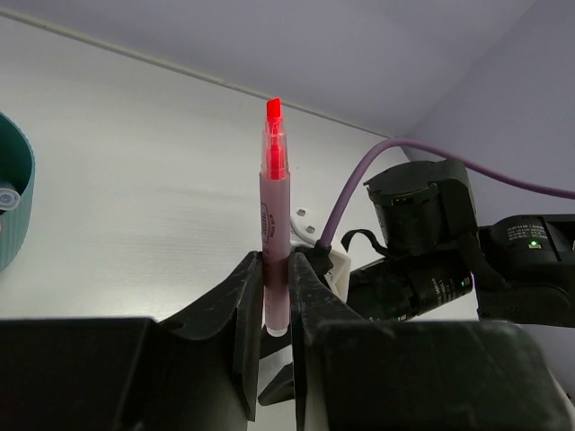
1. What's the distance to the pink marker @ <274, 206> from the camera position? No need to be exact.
5 in
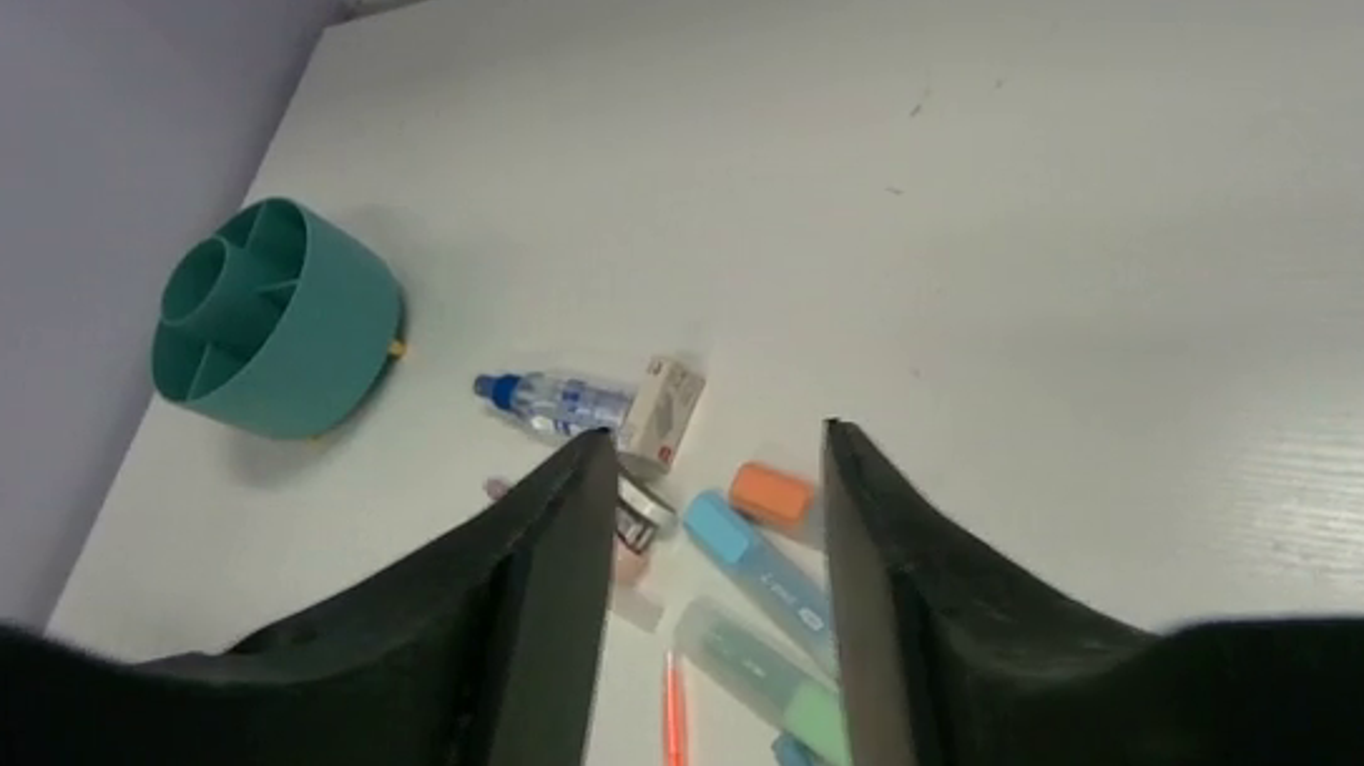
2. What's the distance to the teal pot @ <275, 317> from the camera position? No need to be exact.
25 in
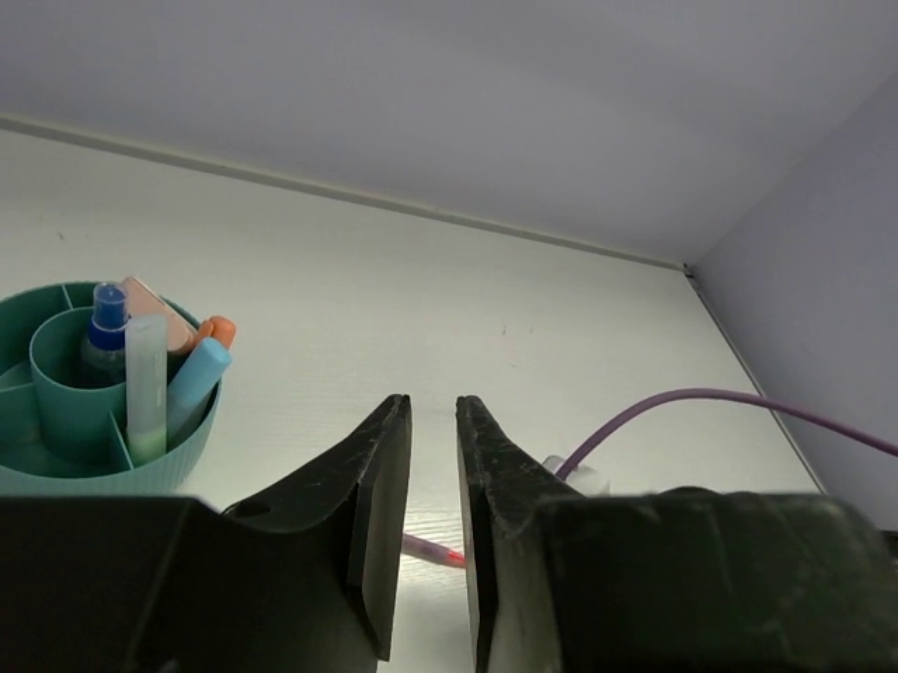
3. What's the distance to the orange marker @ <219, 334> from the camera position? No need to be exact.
14 in
